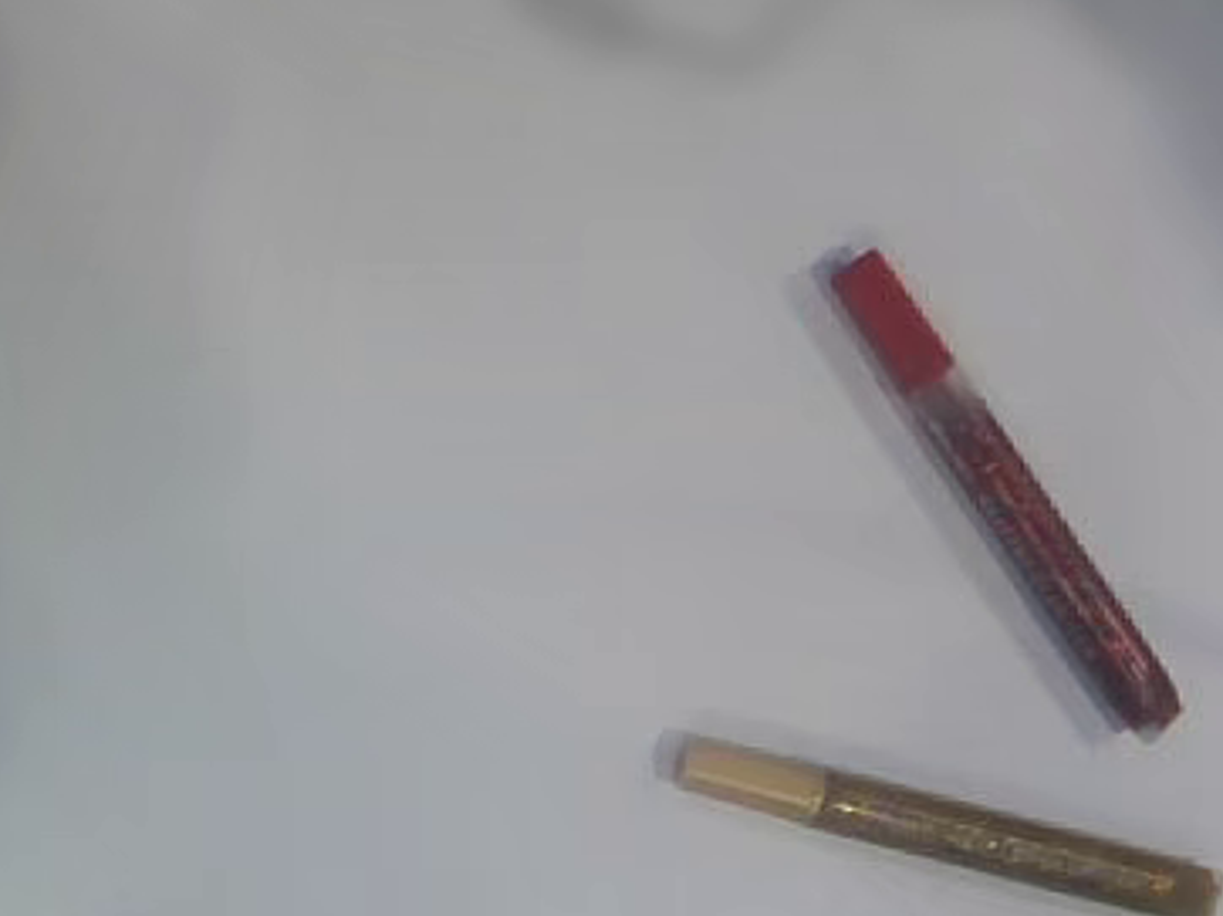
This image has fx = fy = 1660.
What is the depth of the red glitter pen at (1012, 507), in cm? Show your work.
Real size ~ 13.1 cm
Edge pixels: (841, 254), (1161, 727)
Size in pixels = sqrt((1161 - 841)**2 + (727 - 254)**2) = 571 px
Distance = focal length * real size / size in pixels = 1660 * 13.1 / 571 = 38.1 cm
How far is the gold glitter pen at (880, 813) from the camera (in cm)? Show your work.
Real size ~ 12.7 cm
Edge pixels: (677, 761), (1217, 900)
Size in pixels = sqrt((1217 - 677)**2 + (900 - 761)**2) = 558 px
Distance = focal length * real size / size in pixels = 1660 * 12.7 / 558 = 37.8 cm
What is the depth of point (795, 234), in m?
0.39
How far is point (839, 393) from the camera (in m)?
0.39
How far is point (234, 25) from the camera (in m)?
0.38
